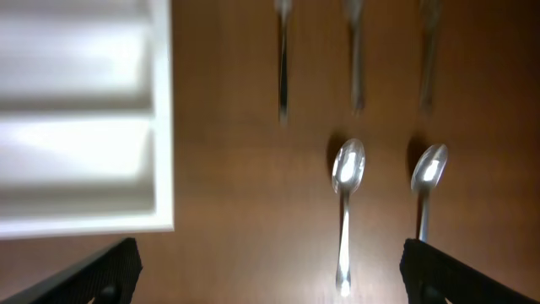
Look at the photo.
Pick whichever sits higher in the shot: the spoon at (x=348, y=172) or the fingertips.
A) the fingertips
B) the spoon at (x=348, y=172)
B

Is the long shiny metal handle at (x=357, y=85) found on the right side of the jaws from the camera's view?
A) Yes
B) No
A

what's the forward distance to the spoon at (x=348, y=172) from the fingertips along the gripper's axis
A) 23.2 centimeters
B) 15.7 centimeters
A

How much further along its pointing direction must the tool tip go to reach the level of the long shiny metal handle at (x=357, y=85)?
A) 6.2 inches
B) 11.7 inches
B

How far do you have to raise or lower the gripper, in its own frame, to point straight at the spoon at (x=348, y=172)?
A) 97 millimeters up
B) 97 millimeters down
B

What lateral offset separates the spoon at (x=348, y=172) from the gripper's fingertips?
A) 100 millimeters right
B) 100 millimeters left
A

